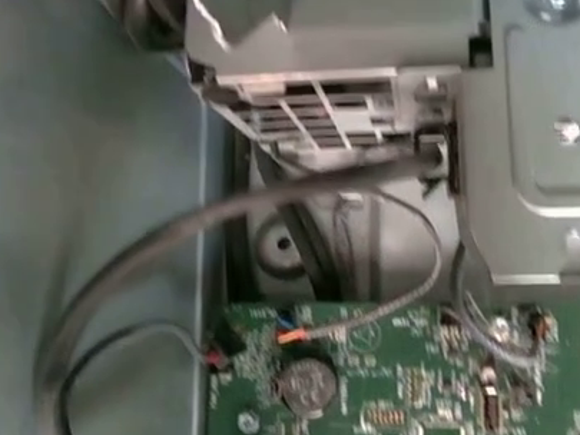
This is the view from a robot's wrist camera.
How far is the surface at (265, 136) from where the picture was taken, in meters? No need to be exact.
0.21
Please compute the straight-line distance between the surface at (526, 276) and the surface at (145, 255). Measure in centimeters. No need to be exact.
9
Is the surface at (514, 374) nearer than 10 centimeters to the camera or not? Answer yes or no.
No
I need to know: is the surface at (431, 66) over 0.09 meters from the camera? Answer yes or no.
Yes
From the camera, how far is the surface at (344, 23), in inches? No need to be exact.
6
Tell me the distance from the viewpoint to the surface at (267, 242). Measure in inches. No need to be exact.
10
